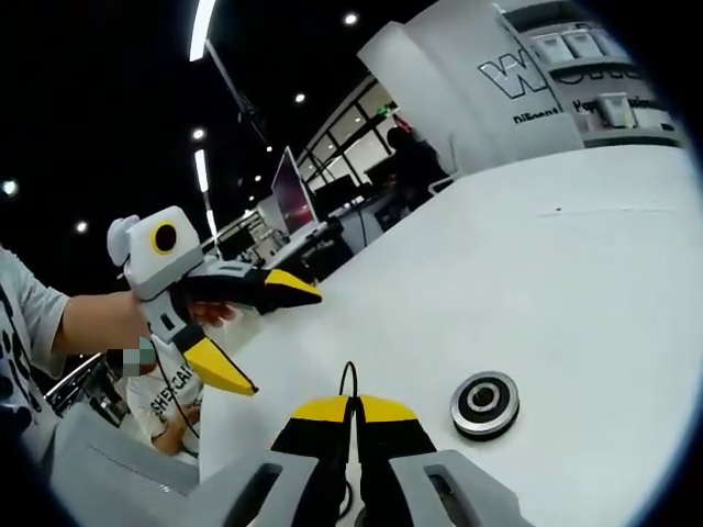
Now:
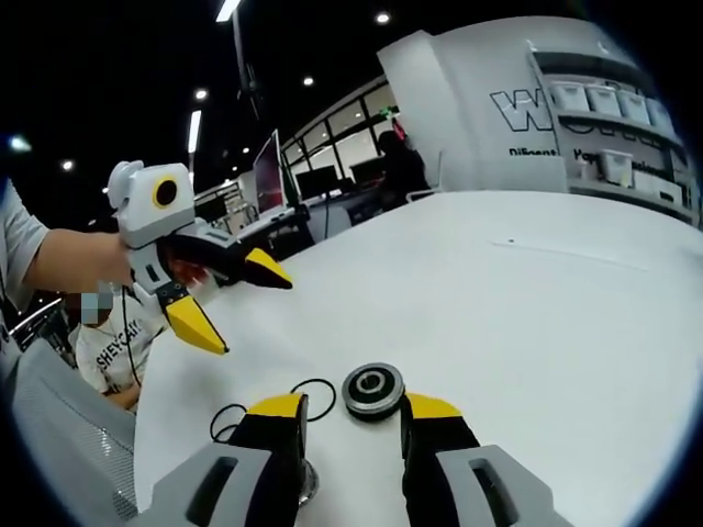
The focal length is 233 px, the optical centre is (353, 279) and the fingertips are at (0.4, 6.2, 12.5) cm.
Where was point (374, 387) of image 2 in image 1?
[488, 402]
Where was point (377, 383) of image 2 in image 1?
[491, 398]
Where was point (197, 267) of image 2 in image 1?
[219, 305]
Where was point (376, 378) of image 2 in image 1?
[489, 391]
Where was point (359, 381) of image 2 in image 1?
[470, 397]
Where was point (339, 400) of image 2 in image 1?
[447, 420]
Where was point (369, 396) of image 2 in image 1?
[484, 415]
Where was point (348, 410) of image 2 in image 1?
[460, 431]
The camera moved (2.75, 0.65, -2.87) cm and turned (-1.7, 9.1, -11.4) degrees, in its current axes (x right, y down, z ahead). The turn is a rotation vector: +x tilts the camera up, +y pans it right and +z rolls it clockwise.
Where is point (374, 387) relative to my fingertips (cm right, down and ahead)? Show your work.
Match in image 1: (488, 402)
Lens distortion: too large to triangulate
Depth by eye ≈ 14.0 cm
Right of the camera ≈ 1.3 cm
Down from the camera ≈ 7.0 cm
From the fingertips = (right, down, depth) - fingertips = (1.3, 7.0, 14.0) - (0.4, 6.2, 12.5) = (0.9, 0.8, 1.5) cm
Between the fingers? maybe
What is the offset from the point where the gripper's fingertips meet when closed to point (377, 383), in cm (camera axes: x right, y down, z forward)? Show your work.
Match in image 1: (491, 398)
Lens distortion: too large to triangulate
Depth by eye ≈ 14.3 cm
Right of the camera ≈ 1.6 cm
Down from the camera ≈ 6.9 cm
From the fingertips = (right, down, depth) - fingertips = (1.6, 6.9, 14.3) - (0.4, 6.2, 12.5) = (1.2, 0.7, 1.8) cm
Between the fingers? no
